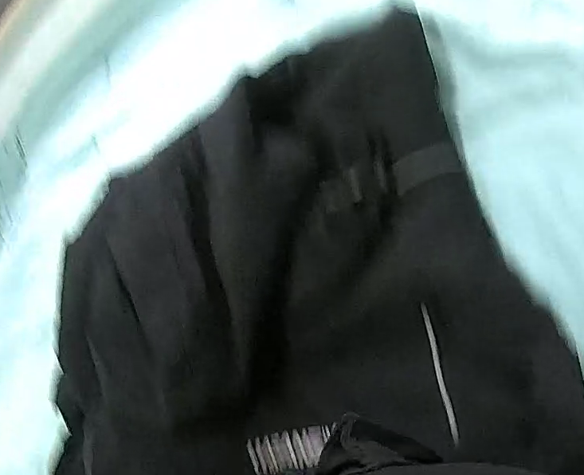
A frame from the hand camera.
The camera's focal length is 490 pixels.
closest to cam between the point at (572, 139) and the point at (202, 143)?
Looks like the point at (572, 139).
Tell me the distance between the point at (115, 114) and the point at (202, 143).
My estimate is 40 centimeters.
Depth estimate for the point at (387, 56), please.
Estimated at 36 centimeters.
